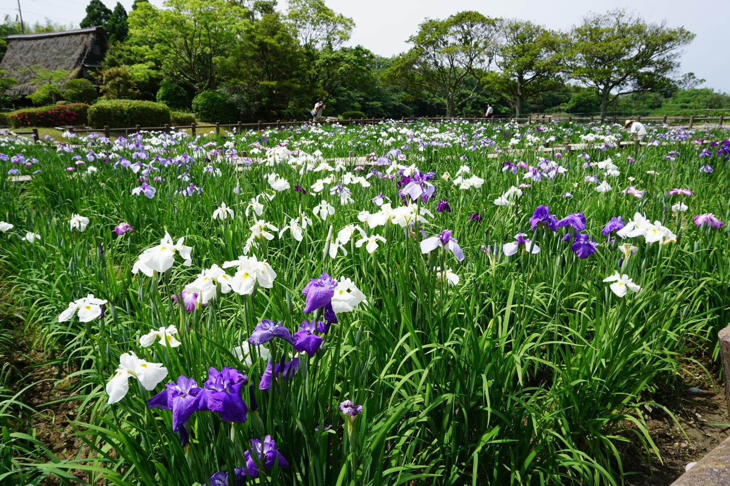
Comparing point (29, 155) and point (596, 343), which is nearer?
point (596, 343)

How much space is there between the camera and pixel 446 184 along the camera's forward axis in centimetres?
507

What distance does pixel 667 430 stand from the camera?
7.91 ft

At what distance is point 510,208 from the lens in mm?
3578

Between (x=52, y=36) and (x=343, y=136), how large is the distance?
43591mm

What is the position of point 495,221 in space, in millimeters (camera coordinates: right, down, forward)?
(1181, -196, 3752)

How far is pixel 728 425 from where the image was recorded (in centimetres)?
221

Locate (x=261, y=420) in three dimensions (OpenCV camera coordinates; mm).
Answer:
(-308, 527, 1227)

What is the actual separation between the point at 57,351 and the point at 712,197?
6.43 meters

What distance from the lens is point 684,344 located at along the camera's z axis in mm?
2891

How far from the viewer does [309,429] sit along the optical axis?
1.33 metres

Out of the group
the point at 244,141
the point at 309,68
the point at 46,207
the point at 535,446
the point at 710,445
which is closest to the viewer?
the point at 535,446

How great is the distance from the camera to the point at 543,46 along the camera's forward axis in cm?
3459

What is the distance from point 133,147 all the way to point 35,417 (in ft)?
18.0

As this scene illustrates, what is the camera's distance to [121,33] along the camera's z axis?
47.5m

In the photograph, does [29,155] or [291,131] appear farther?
[291,131]

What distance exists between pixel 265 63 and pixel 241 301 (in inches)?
1271

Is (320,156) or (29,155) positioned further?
(29,155)

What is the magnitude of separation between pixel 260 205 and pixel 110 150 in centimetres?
573

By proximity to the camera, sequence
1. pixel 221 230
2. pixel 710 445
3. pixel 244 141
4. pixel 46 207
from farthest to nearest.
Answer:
1. pixel 244 141
2. pixel 46 207
3. pixel 221 230
4. pixel 710 445

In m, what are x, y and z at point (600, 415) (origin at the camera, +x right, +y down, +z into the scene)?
(1.18, 0.86, 2.07)

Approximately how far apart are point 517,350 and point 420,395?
1.81 ft

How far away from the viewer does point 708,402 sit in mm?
2613
